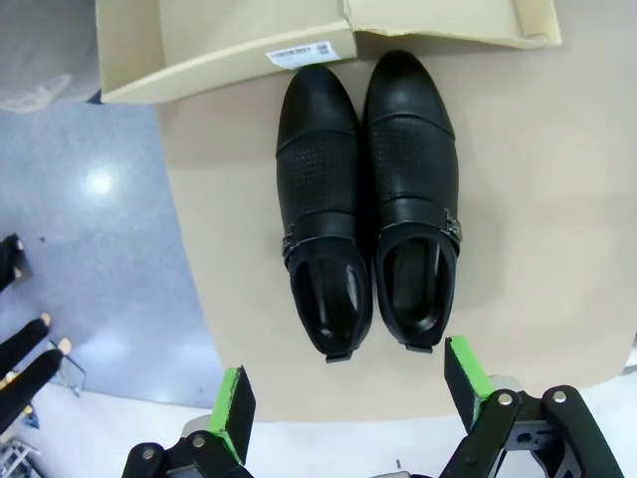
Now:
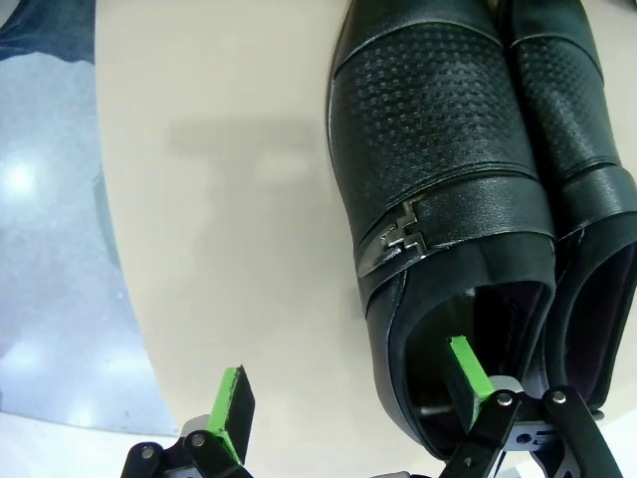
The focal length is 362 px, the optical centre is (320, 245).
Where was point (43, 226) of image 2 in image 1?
[127, 229]
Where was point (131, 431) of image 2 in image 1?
[204, 406]
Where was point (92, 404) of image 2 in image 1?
[168, 382]
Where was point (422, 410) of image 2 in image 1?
[322, 329]
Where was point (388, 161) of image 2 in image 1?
[290, 204]
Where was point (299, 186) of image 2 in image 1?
[268, 213]
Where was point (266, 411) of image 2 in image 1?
[264, 340]
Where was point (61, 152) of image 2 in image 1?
[140, 168]
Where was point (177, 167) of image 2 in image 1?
[209, 206]
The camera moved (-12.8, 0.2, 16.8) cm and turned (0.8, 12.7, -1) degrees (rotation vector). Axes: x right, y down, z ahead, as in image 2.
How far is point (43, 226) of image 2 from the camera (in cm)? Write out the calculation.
Same point in image 1: (127, 229)
Lens distortion: too large to triangulate
Depth by eye ≈ 105.2 cm
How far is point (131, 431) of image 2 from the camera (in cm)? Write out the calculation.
Same point in image 1: (204, 406)
Lens distortion: too large to triangulate
Depth by eye ≈ 137.2 cm
